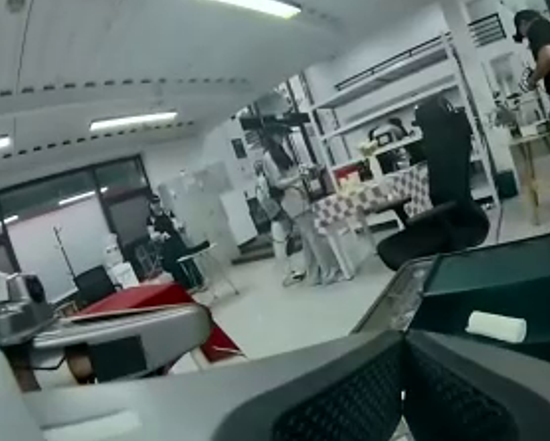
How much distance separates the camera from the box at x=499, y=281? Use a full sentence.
From where the picture was taken, the box at x=499, y=281 is about 35.8 cm away.

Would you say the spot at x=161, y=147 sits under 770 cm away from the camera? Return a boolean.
true

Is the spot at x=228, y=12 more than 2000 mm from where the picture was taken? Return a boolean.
true

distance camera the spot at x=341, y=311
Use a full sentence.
In camera coordinates, the spot at x=341, y=311 has a depth of 217.6 cm.

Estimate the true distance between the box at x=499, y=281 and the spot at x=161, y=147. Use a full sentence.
The distance of the box at x=499, y=281 from the spot at x=161, y=147 is about 622.6 cm.

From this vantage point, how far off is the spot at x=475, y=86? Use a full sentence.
Relative to the camera, the spot at x=475, y=86 sits at a depth of 257.1 cm.

